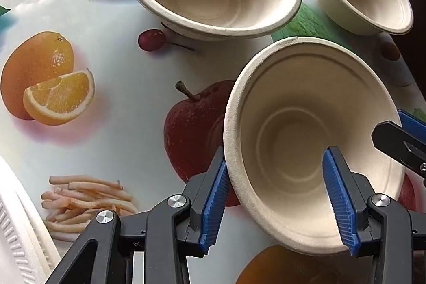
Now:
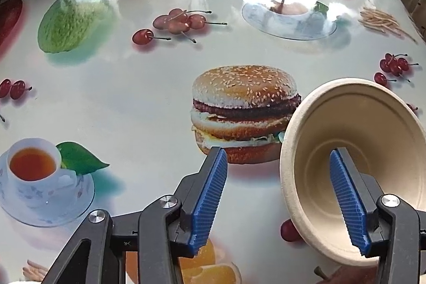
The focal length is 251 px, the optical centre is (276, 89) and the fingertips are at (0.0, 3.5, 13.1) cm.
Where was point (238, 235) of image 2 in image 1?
[96, 46]
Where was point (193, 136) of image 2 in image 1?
out of view
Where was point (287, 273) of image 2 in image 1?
[146, 88]
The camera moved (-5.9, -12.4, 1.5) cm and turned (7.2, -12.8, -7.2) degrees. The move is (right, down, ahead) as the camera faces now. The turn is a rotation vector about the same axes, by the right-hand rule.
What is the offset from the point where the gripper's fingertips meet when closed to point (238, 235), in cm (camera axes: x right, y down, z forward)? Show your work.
Match in image 1: (96, 46)
Lens distortion: too large to triangulate
Depth by eye ≈ 14.8 cm
Right of the camera ≈ -2.6 cm
Down from the camera ≈ 9.9 cm
From the fingertips = (right, down, depth) - fingertips = (-2.6, 9.9, 14.8) - (0.0, 3.5, 13.1) = (-2.6, 6.4, 1.7) cm
Between the fingers? no
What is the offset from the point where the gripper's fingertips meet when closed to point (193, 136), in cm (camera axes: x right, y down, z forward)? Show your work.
Match in image 1: out of view, so can't triangulate
Depth by eye ≈ 17.1 cm
Right of the camera ≈ -5.9 cm
Down from the camera ≈ 3.4 cm
From the fingertips = (right, down, depth) - fingertips = (-5.9, 3.4, 17.1) - (0.0, 3.5, 13.1) = (-5.9, -0.1, 4.0) cm
Between the fingers? no
